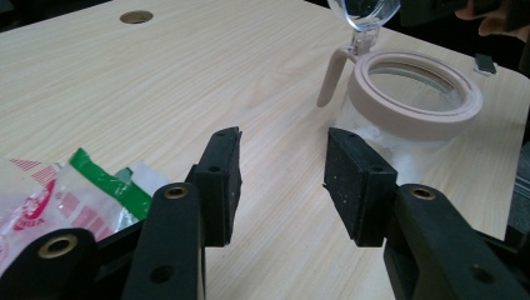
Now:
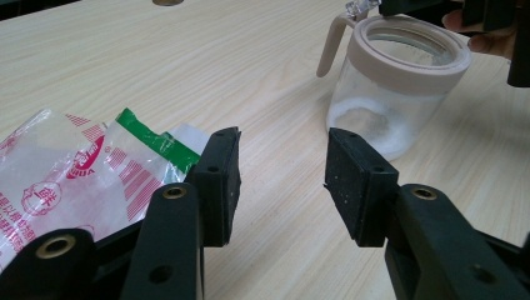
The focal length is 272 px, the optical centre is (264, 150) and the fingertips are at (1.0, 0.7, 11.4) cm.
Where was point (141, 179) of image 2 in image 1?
[95, 228]
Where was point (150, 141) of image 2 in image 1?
[104, 185]
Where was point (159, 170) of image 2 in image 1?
[113, 218]
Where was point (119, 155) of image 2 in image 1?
[71, 201]
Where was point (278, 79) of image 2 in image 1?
[249, 97]
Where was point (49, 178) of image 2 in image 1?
out of view
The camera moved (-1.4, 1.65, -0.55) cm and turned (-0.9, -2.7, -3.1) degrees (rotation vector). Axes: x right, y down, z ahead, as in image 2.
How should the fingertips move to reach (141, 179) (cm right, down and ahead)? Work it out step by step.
Same point in image 1: (95, 228)
Lens distortion: small
Corrected for the turn = (95, 228) rotated by (0.9, 2.7, 3.1) degrees = (109, 213)
Parallax in y = 213 - 179 = 34 px
Pixels from centre = 213 - 150 = 63 px
Depth = (focal length * move down - pixels from centre * move ahead) / parallax = (272 * 1.65 - 63 * (-0.55)) / 34 = (448.8 - (-34.65)) / 34 = 483.45 / 34 = 14.2 cm
Right of the camera = (x - centre x) * depth / focal length = (141 - 264) * 14.2 / 272 = -6.4 cm
Down from the camera = (y - centre y) * depth / focal length = (179 - 150) * 14.2 / 272 = 1.5 cm
From the fingertips = (right, down, depth) - fingertips = (-6.4, 1.5, 14.2) - (1.0, 0.7, 11.4) = (-7.4, 0.8, 2.8) cm
Between the fingers? no
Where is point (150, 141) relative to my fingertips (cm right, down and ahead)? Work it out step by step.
Same point in image 1: (104, 185)
Lens distortion: small
Corrected for the turn = (104, 185) rotated by (0.9, 2.7, 3.1) degrees = (120, 172)
Parallax in y = 172 - 141 = 31 px
Pixels from centre = 172 - 150 = 22 px
Depth = (focal length * move down - pixels from centre * move ahead) / parallax = (272 * 1.65 - 22 * (-0.55)) / 31 = (448.8 - (-12.1)) / 31 = 460.9 / 31 = 14.9 cm
Right of the camera = (x - centre x) * depth / focal length = (150 - 264) * 14.9 / 272 = -6.2 cm
Down from the camera = (y - centre y) * depth / focal length = (141 - 150) * 14.9 / 272 = -0.5 cm
From the fingertips = (right, down, depth) - fingertips = (-6.2, -0.5, 14.9) - (1.0, 0.7, 11.4) = (-7.2, -1.2, 3.5) cm
Between the fingers? no
